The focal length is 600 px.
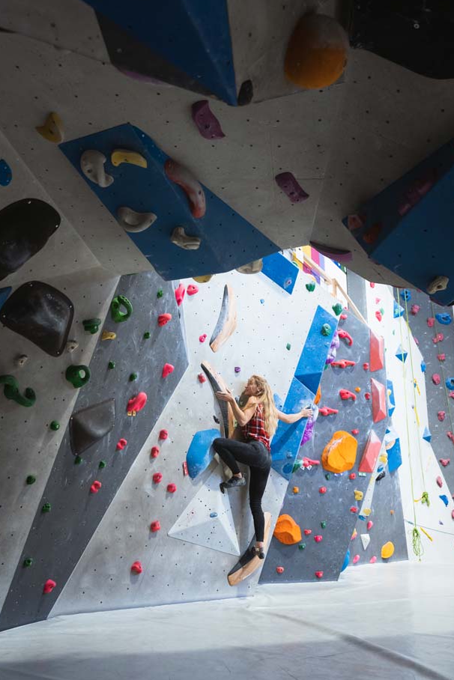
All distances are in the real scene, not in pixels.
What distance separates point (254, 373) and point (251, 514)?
101 centimetres

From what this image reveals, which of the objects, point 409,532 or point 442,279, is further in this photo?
point 409,532

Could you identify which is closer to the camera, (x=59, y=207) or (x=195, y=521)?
(x=59, y=207)

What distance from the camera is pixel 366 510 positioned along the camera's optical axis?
672 centimetres

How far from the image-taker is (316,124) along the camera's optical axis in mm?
1800

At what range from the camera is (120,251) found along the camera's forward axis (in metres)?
2.54

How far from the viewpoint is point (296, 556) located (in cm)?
495

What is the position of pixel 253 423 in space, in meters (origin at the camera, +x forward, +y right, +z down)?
(4.10, 0.18, 0.57)

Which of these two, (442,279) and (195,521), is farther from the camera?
(195,521)

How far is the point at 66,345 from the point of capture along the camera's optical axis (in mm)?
2670

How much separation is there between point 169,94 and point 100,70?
21cm

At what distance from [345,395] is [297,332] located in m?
1.03

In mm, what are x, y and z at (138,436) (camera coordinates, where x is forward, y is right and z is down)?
(3269, -484, 533)

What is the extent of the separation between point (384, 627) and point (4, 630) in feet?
5.82

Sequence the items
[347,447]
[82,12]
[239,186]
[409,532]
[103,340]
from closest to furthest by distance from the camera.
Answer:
1. [82,12]
2. [239,186]
3. [103,340]
4. [347,447]
5. [409,532]

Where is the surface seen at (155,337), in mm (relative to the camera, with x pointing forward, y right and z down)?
(3253, -391, -14)

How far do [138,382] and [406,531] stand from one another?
5676 millimetres

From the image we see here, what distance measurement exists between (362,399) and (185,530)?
2498mm

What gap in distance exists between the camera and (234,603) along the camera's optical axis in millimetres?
3724

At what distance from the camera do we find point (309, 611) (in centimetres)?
339

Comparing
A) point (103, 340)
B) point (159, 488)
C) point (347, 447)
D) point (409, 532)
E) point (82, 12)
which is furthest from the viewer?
point (409, 532)

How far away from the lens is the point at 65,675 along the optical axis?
6.30ft

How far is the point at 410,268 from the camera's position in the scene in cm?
217
